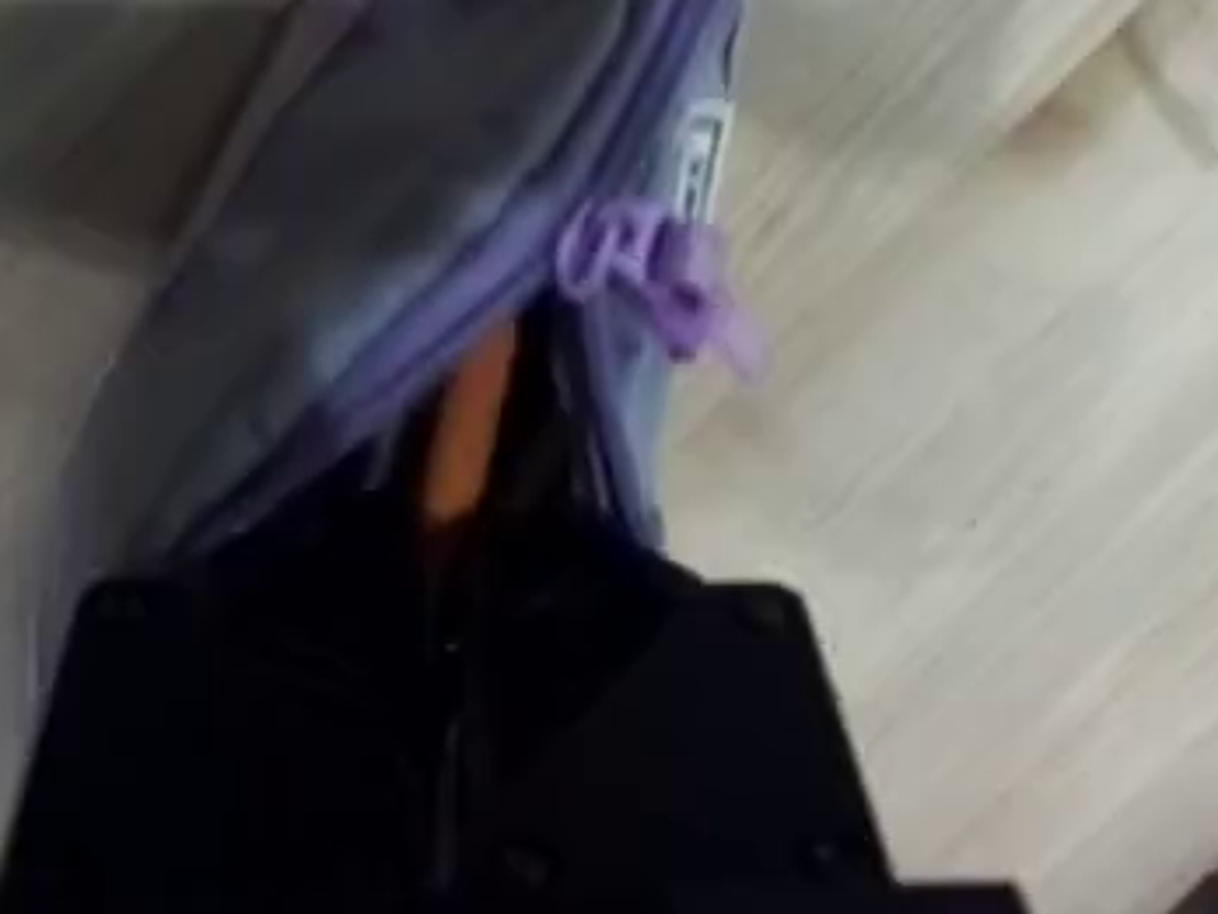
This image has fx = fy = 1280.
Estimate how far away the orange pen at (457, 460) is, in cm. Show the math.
Physical size ~ 3.0 cm
Opposite edges: (439, 537), (491, 326)
Apparent size = sqrt((491 - 439)**2 + (537 - 326)**2) = 217 px
Distance from the camera = focal length * physical size / apparent size = 1280 * 3.0 / 217 = 17.7 cm
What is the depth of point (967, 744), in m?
0.339
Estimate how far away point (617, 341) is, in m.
0.181
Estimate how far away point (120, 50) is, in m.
0.239
